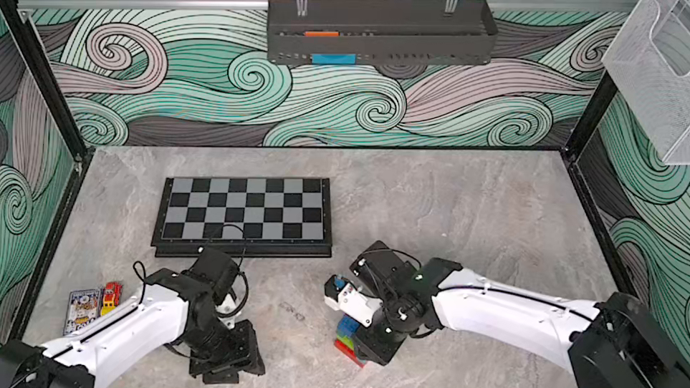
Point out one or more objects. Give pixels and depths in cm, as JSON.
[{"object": "black grey chessboard", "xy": [264, 217], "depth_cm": 106.1}]
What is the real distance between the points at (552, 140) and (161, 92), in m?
0.934
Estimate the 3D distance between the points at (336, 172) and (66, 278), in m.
0.606
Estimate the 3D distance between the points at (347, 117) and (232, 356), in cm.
65.3
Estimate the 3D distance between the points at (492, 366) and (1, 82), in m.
1.027
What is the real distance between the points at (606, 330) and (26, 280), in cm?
102.2
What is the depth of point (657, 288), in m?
0.994
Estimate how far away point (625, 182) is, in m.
1.089
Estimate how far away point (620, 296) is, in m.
0.499
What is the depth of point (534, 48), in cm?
107.4
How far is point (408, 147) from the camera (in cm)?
126.6
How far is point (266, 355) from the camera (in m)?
0.912
